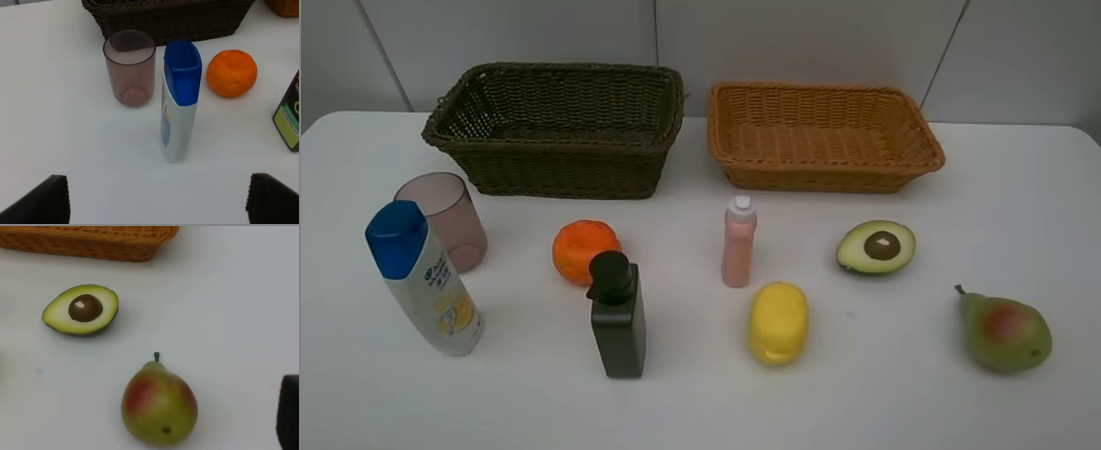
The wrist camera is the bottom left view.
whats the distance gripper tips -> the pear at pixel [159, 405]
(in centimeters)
~23.9 cm
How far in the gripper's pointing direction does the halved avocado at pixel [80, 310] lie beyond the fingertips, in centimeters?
~31.1 cm
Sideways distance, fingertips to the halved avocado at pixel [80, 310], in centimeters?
left by 4.2 cm
